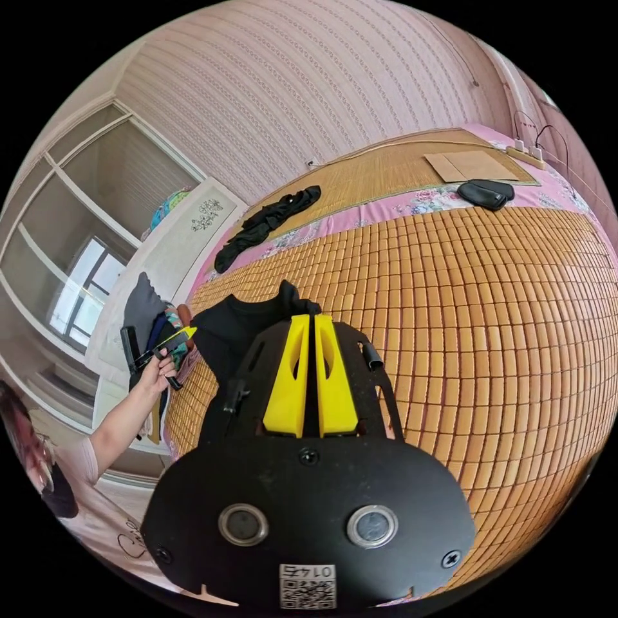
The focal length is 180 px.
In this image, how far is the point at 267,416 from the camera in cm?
6.0

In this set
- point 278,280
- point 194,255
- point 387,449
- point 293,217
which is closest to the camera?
point 387,449

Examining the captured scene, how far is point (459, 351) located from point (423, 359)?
0.199 ft

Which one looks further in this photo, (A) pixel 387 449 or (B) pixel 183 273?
(B) pixel 183 273

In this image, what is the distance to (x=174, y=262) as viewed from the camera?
1170 mm

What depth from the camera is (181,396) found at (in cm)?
60.2

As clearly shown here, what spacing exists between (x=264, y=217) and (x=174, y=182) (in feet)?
5.191

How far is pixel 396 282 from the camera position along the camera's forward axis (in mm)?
339

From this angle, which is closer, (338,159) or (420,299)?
(420,299)

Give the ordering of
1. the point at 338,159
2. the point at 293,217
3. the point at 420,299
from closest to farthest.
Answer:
the point at 420,299 < the point at 293,217 < the point at 338,159

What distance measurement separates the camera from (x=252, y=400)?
6.5cm

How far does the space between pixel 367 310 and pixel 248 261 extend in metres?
0.690

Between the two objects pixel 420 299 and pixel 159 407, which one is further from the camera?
pixel 159 407

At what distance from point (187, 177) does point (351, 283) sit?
2.169 meters

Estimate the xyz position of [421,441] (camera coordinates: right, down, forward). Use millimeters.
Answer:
(161, 180, 189)

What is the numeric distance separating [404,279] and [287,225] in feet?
2.179

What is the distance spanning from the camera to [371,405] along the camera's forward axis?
63 mm

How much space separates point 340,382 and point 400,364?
9.47 inches

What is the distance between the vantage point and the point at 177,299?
1184 millimetres

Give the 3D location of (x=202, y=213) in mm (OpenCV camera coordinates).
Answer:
(-972, -929, 1329)

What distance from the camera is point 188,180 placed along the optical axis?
135.3cm

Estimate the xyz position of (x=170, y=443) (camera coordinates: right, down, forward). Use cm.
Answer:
(-59.3, 54.7, 51.3)

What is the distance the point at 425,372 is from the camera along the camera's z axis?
0.235 metres
